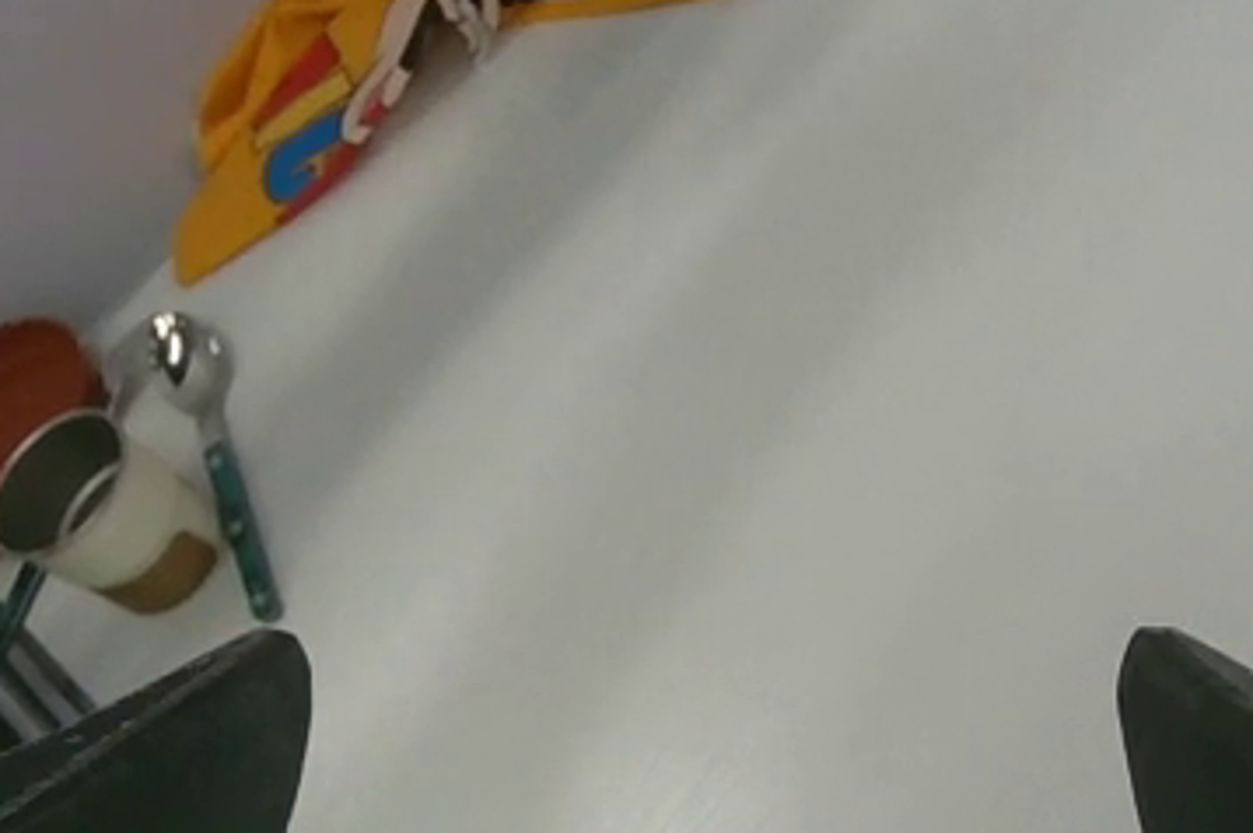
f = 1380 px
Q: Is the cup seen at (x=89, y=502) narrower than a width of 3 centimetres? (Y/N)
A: N
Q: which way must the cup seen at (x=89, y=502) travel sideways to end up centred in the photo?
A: right
